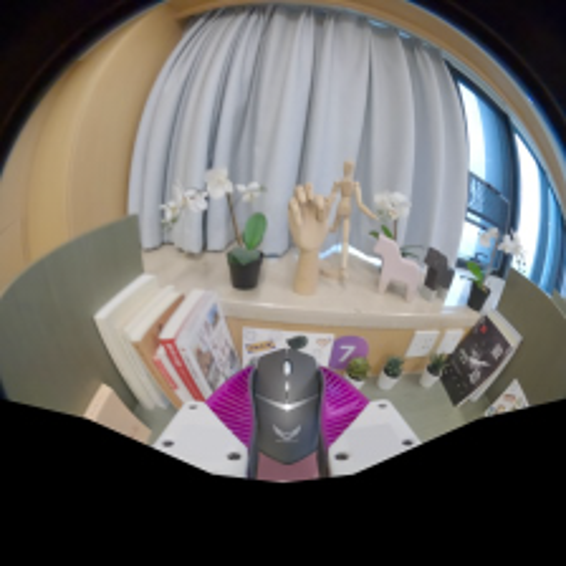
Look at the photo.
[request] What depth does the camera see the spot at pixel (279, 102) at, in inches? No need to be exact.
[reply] 22 inches
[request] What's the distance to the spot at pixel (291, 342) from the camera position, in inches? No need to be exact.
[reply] 20 inches
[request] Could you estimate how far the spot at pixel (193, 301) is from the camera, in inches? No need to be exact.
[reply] 16 inches
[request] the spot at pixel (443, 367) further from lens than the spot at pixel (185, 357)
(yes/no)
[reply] yes
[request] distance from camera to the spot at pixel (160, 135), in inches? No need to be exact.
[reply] 22 inches
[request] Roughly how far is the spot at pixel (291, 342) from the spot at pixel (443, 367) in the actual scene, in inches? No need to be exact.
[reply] 20 inches
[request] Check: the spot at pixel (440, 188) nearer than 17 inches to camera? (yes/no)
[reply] no
